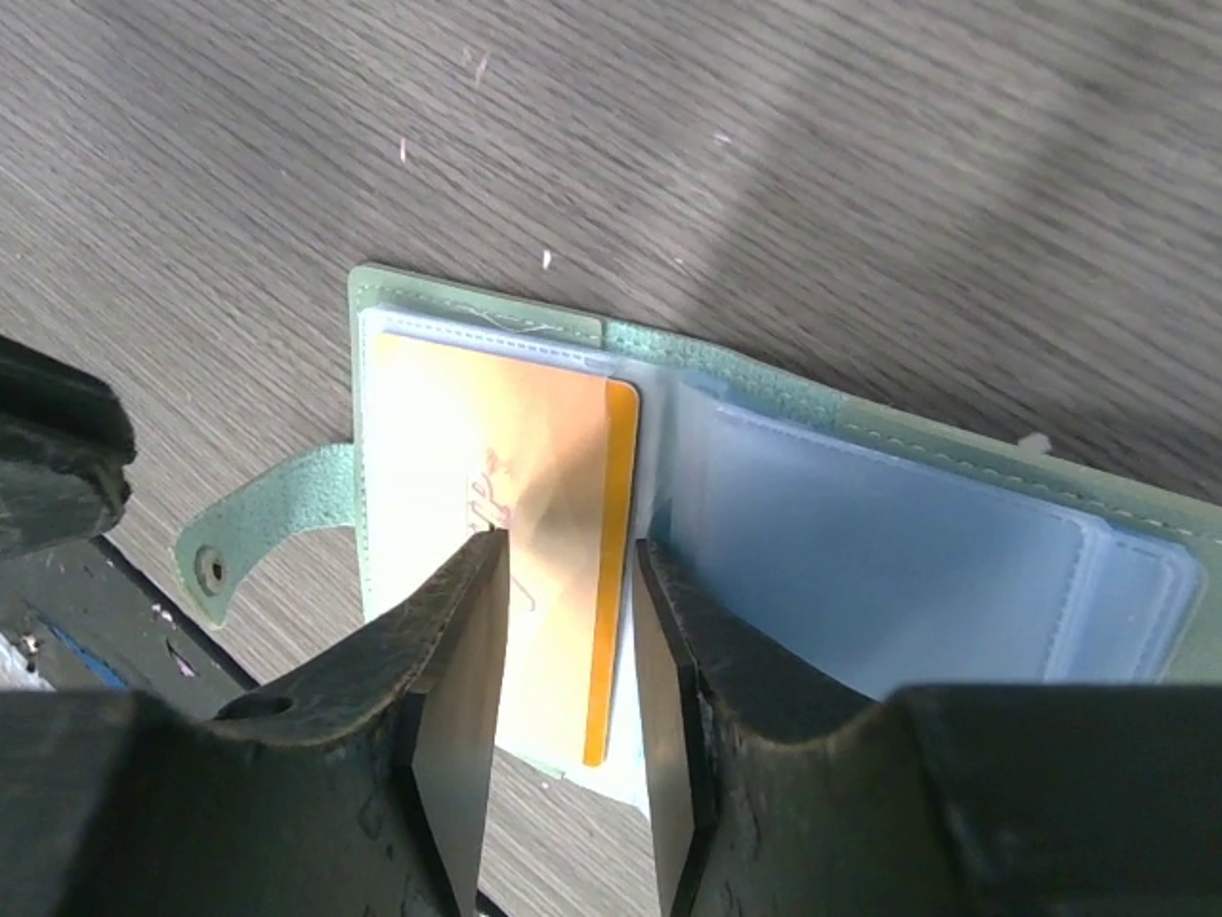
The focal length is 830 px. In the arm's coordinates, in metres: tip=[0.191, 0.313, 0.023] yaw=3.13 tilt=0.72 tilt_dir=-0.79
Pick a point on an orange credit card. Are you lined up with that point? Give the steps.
Orange credit card: pixel (499, 434)
Where the gripper would land, going straight down: (577, 543)
Gap right in the picture ~ -0.017 m
Gap up in the picture ~ 0.019 m
Picture right, in the arm's axes = (cos(yaw), sin(yaw)) = (cos(3.13), sin(3.13)) = (-1.000, 0.012)
Picture up, in the arm's axes = (-sin(yaw), cos(yaw)) = (-0.012, -1.000)
Move = gap right * picture right + gap up * picture up = -0.017 * (-1.000, 0.012) + 0.019 * (-0.012, -1.000) = (0.017, -0.019) m
Target = tip + move = (0.191, 0.313) + (0.017, -0.019) = (0.208, 0.294) m
Distance to move = sqrt(0.017**2 + (-0.019)**2) = 0.025 m
Lined up (within 0.02 m)? 0.025 >= 0.02, so no
